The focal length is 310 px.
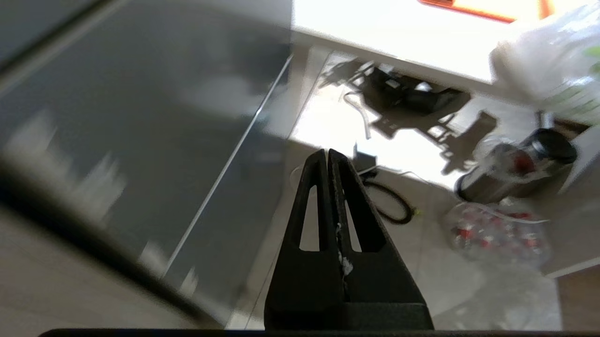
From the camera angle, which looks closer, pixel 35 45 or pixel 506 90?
pixel 35 45

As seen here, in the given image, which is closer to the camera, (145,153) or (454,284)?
(145,153)

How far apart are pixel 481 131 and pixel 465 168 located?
0.301 metres

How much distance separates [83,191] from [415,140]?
161.0cm

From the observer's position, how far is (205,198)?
0.591 m

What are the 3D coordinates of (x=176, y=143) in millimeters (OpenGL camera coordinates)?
(-177, 42, -444)

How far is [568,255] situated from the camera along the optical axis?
4.168 feet

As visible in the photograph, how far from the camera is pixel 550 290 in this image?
126.4cm

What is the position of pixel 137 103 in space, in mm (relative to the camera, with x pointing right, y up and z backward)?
(-183, 78, -347)

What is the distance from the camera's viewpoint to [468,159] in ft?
5.288

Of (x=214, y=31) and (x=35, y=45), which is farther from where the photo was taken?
(x=214, y=31)

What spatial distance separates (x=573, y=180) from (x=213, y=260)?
1.526m

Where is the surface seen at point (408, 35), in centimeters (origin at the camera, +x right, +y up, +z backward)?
(28.3, 35.8, -80.8)

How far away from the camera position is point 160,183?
43.7 cm

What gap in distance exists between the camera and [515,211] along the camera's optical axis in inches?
55.20

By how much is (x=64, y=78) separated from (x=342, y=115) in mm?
1572

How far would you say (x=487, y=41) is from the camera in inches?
31.72

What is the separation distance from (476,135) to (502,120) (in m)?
0.232

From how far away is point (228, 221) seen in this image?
76.2 cm

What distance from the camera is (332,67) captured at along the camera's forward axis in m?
1.988

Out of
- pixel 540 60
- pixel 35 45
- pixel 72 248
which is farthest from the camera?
pixel 540 60

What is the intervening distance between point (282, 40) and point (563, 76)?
0.578m

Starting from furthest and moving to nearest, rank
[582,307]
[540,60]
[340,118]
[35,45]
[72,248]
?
[340,118], [582,307], [540,60], [72,248], [35,45]
